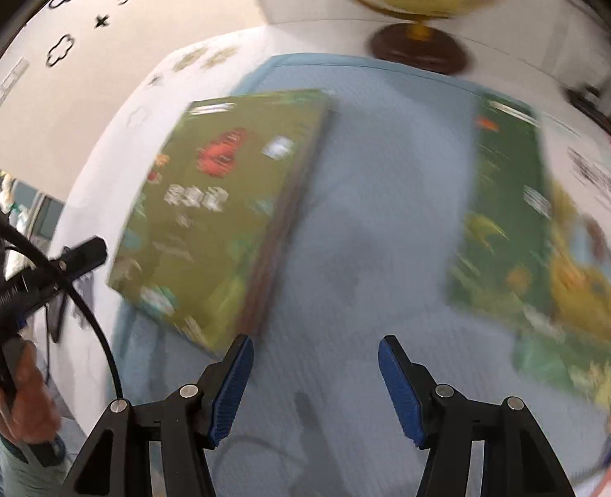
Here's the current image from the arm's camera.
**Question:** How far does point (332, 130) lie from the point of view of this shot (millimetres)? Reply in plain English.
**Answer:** Point (332, 130) sits 191mm from the camera.

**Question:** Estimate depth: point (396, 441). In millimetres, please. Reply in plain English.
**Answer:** Point (396, 441) sits 127mm from the camera.

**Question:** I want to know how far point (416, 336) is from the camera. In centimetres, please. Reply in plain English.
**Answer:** Point (416, 336) has a depth from the camera of 14.1cm.

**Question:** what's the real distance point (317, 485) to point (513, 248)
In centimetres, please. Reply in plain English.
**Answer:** The Euclidean distance from point (317, 485) to point (513, 248) measures 22.5cm.

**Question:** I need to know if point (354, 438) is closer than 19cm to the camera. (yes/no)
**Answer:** Yes.

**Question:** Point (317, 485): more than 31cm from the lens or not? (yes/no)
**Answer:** No.

